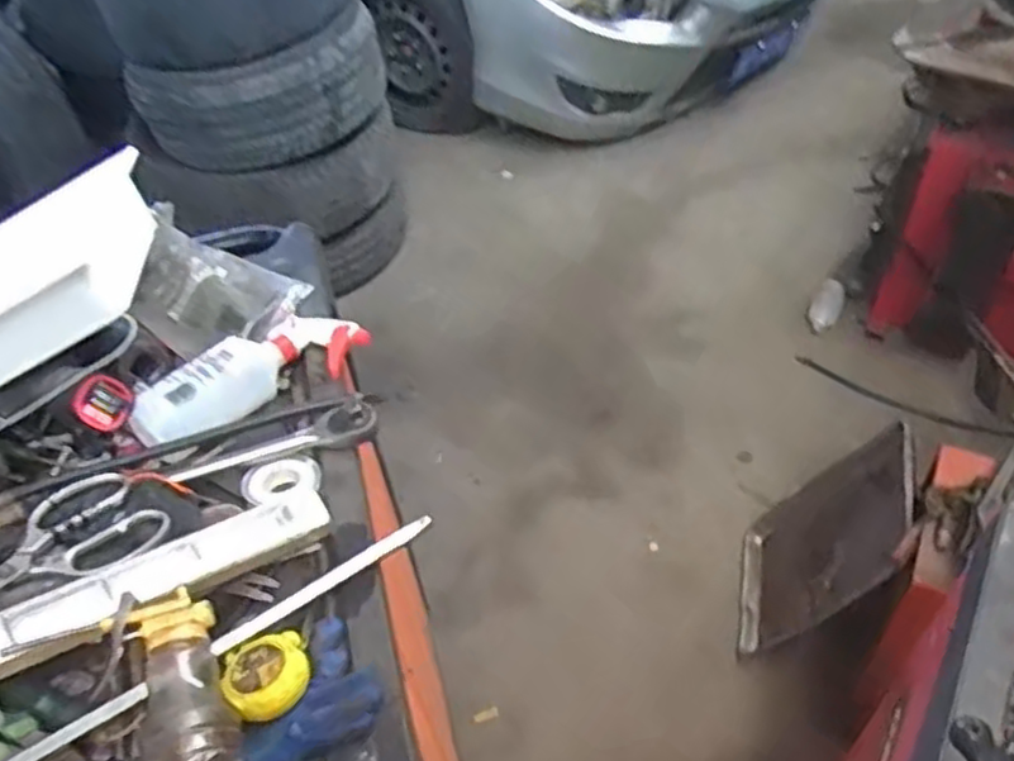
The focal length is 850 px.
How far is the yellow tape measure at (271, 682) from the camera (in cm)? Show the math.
Endpoints: (266, 634), (266, 723)
True span ≈ 7.0 cm
Apparent span = 723 - 634 = 89 px
Distance from the camera = focal length · true span / apparent span = 850 · 7.0 / 89 = 66.9 cm
